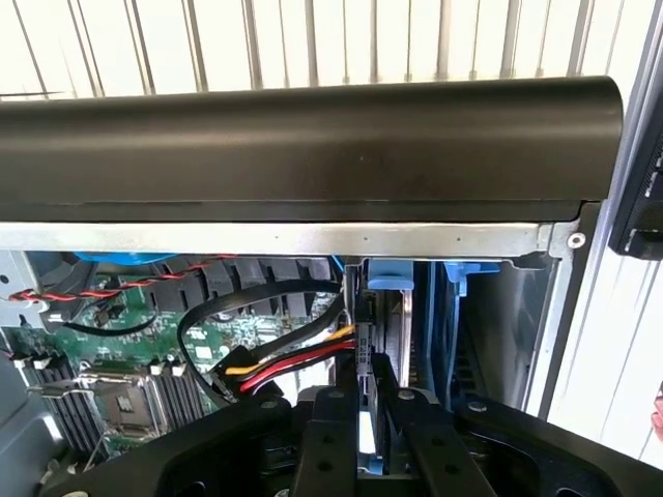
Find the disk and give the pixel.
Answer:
(365, 433)

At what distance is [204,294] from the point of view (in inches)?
9.38

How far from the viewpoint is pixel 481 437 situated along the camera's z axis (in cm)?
9.6

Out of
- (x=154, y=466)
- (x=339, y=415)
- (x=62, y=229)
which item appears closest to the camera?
(x=154, y=466)

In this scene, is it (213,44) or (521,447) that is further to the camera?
(213,44)

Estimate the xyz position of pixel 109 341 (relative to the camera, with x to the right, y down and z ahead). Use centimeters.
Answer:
(-20.2, 8.1, 36.9)

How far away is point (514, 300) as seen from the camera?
0.591 ft

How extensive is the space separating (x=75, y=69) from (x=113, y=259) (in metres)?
0.211

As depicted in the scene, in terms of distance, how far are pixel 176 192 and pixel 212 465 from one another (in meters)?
0.080

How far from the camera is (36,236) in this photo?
0.470 feet

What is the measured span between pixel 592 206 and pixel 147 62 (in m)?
0.283

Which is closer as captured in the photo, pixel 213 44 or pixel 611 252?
pixel 213 44

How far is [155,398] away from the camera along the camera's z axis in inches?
15.32

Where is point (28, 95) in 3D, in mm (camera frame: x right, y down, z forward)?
(-223, -116, 296)

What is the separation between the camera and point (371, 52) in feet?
0.845

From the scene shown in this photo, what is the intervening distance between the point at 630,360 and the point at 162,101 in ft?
1.281

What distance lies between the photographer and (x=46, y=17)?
10.77 inches

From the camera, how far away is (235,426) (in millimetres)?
91
